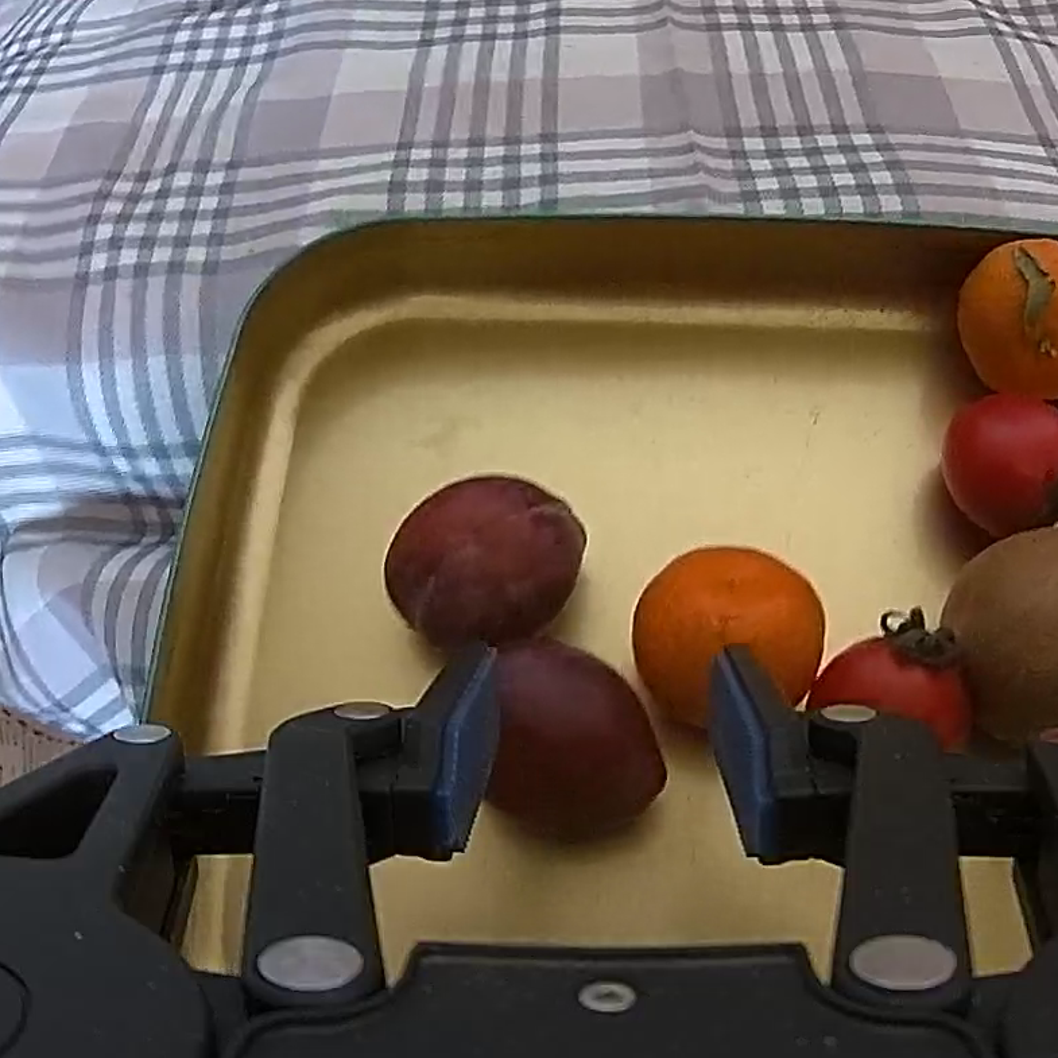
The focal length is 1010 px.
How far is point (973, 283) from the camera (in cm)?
24.6
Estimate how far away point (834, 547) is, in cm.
23.6
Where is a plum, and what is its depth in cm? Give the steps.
Position in the image: (582, 741)
Edges: (572, 841), (586, 652)
Size in pixels = √((586 - 572)² + (841 - 652)²) = 190 px
Actual size ≈ 3.7 cm
Depth = focal length · actual size / size in pixels = 1010 · 3.7 / 190 = 19.7 cm
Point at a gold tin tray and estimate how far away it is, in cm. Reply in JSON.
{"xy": [576, 391], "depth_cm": 25.8}
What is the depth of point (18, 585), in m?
0.271
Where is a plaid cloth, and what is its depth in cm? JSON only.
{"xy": [670, 26], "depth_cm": 31.8}
